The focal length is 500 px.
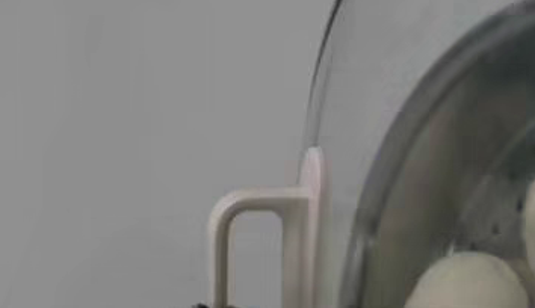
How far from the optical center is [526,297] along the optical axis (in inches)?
11.09

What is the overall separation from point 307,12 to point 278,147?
0.14 meters

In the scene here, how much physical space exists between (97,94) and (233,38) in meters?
0.15

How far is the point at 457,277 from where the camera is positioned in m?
0.30

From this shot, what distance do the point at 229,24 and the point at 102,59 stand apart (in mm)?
132

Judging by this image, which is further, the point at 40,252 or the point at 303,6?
the point at 303,6

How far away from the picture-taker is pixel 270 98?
0.52 meters

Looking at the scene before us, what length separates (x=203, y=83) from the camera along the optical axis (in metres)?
0.51

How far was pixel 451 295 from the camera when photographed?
0.29m

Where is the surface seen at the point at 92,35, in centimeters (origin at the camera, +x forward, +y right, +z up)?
(49.3, -17.5, 11.9)

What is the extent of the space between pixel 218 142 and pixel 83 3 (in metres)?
0.19

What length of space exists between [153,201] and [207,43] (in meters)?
0.17

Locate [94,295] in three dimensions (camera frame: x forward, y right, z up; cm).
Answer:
(48.6, -17.9, -14.6)

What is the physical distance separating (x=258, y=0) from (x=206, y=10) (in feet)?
0.18

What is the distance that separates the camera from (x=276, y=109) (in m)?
0.53

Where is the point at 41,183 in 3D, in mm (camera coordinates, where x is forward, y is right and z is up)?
(480, -230, -29)

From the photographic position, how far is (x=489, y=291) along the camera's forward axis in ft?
0.93

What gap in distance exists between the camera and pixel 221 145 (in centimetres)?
51.4

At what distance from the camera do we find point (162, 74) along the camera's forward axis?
0.51m
